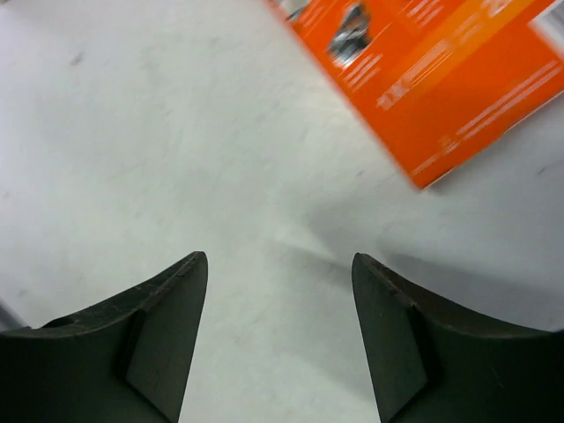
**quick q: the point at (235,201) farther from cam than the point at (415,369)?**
yes

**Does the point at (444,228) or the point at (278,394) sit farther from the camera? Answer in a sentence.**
Between the point at (444,228) and the point at (278,394), the one lying at greater depth is the point at (278,394).

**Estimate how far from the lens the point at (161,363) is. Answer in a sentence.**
Looking through the camera, the point at (161,363) is about 9.5 centimetres away.

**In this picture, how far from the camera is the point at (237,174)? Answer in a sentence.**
From where the picture was taken, the point at (237,174) is about 20.3 centimetres away.

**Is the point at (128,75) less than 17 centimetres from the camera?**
no

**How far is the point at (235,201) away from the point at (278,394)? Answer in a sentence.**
As the crow flies, the point at (235,201) to the point at (278,394) is 12.0 centimetres.

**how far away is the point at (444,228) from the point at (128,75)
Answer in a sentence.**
The straight-line distance between the point at (128,75) and the point at (444,228) is 22.2 centimetres.

